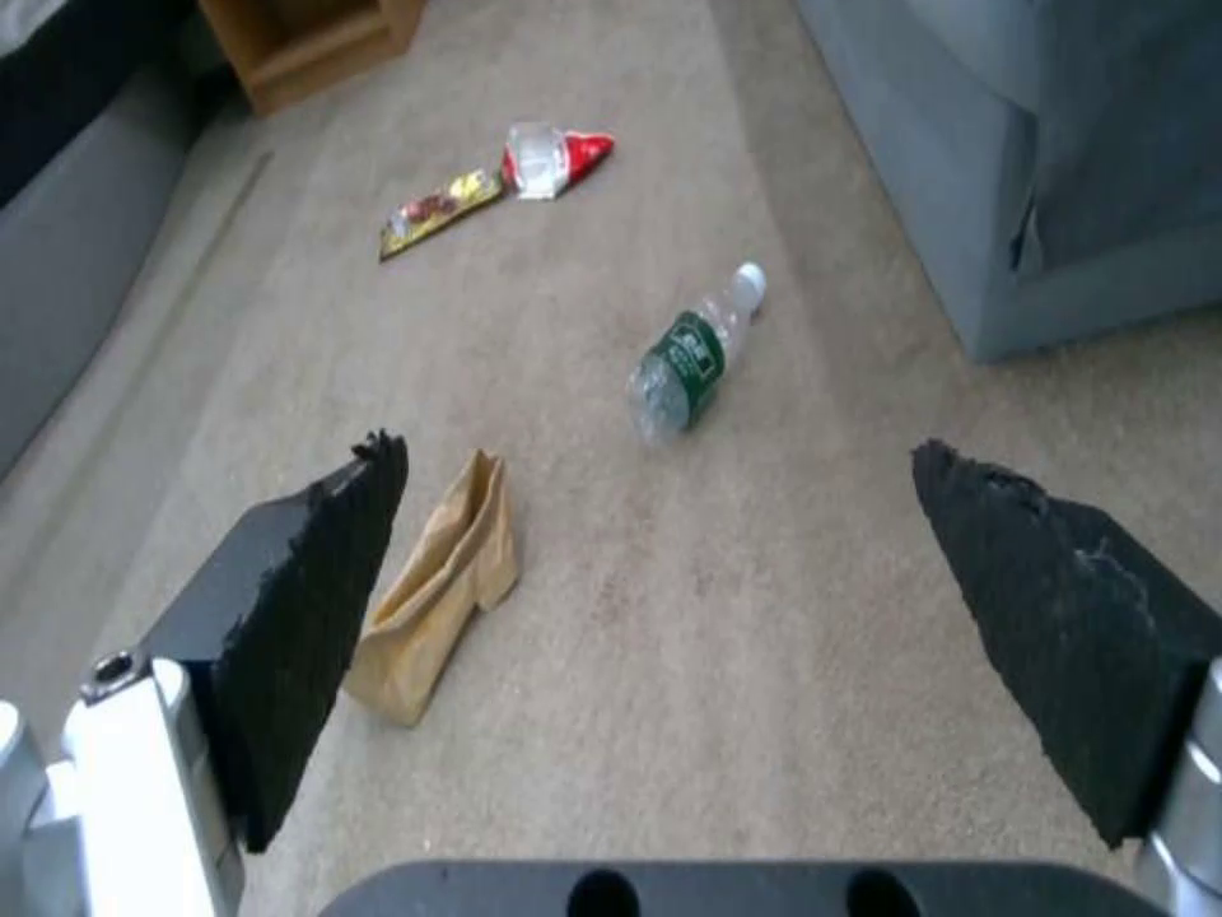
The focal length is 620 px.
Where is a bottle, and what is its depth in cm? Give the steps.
Position in the image: (672, 383)
Edge pixels: (640, 432), (754, 263)
Span in the image = sqrt((754 - 640)**2 + (432 - 263)**2) = 204 px
Physical span ~ 17.8 cm
Distance from the camera = focal length * physical span / span in the image = 620 * 17.8 / 204 = 54.1 cm
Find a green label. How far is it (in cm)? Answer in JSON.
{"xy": [694, 352], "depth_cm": 54.3}
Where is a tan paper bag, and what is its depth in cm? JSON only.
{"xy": [460, 568], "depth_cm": 51.6}
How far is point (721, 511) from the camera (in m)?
0.52
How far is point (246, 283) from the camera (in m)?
1.03
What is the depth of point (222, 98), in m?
1.73
